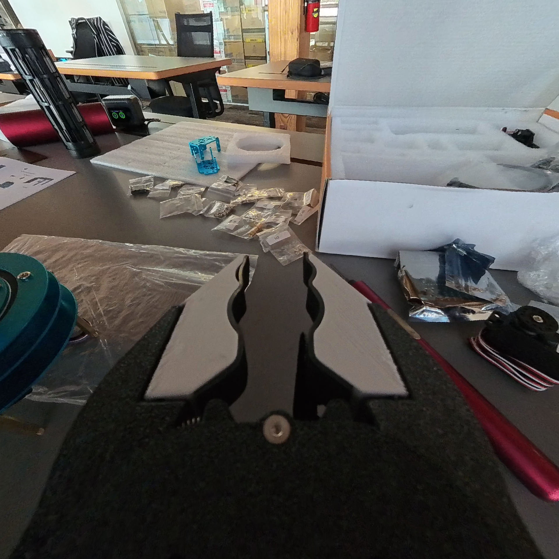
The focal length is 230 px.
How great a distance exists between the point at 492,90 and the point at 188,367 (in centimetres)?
53.4

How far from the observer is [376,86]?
1.189 feet

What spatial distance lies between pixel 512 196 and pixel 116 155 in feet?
2.031

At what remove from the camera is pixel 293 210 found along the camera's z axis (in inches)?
12.91

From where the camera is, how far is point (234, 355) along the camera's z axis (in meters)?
0.073

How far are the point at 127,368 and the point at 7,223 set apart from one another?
431mm

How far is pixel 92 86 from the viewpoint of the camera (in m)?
1.597

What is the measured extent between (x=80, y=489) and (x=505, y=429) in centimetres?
19.8

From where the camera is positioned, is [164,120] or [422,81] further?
[164,120]

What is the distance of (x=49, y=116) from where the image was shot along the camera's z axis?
428 millimetres

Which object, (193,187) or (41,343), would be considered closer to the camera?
(41,343)

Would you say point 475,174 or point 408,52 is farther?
point 408,52

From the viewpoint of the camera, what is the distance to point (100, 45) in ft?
8.072

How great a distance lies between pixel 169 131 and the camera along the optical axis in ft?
1.880

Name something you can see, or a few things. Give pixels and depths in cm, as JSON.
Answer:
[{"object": "table", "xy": [90, 205], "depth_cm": 35.1}, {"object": "red screwdriver", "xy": [472, 393], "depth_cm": 14.8}]

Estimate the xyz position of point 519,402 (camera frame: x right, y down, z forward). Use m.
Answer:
(0.166, 0.085, 0.162)

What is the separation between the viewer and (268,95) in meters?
1.139

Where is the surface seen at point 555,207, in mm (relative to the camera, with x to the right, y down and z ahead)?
(229, -59, 194)
